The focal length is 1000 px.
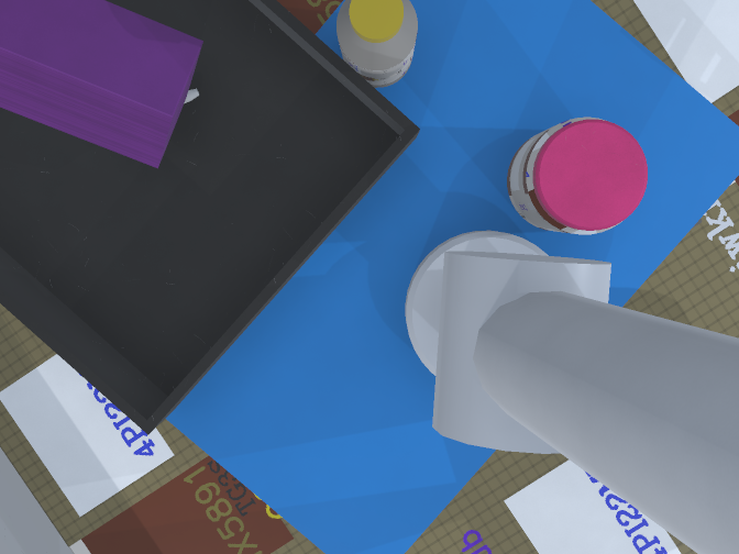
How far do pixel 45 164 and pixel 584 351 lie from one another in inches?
18.33

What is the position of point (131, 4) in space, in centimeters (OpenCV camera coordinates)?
(-16.5, -18.9, 68.8)

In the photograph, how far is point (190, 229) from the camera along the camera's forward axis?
2.289 ft

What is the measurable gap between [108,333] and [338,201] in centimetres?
18.9

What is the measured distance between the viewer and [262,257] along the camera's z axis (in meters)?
0.698

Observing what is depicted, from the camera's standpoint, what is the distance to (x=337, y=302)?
0.703m

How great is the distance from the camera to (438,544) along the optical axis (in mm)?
714

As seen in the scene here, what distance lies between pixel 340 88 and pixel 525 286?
0.273m

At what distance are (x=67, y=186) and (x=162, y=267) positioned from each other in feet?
0.289

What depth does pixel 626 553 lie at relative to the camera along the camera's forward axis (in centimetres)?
71.3

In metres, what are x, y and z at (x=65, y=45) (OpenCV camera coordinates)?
(-0.180, -0.137, 0.585)

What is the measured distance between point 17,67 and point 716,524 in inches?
19.06

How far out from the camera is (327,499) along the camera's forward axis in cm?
71.3

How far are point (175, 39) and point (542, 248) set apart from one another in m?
0.285

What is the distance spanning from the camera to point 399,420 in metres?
0.708

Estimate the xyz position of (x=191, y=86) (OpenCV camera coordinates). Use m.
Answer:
(-0.124, -0.133, 0.691)

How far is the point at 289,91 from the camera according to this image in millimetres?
690

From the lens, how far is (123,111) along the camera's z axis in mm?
603
